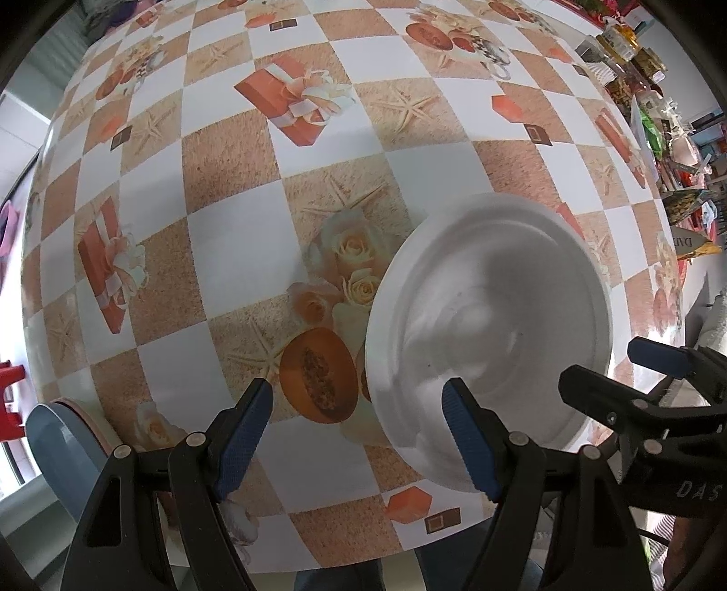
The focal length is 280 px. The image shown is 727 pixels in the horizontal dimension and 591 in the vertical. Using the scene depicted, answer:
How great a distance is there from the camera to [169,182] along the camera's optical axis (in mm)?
143

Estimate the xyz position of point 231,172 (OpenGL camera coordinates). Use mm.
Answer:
(-77, 83, -146)

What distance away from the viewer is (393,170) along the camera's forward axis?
152 mm

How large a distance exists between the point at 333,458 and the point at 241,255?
0.13 m

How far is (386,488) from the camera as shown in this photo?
150mm

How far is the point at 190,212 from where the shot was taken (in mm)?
144

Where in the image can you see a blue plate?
(59, 450)

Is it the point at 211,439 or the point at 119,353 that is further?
the point at 119,353

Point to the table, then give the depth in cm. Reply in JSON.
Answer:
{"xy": [236, 237], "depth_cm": 14.6}

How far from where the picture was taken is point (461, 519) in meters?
0.15

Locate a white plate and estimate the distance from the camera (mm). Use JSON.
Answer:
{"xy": [491, 328], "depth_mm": 149}

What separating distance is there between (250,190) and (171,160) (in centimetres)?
7.4

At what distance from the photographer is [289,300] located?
0.15 meters

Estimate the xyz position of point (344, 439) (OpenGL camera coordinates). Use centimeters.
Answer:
(-0.7, -7.5, -14.9)

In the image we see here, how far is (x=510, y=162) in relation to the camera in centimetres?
15.7

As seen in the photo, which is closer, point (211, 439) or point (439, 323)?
point (211, 439)

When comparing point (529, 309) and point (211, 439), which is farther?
point (529, 309)

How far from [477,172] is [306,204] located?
0.367ft

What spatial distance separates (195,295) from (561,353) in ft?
0.73

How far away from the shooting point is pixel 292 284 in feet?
0.48
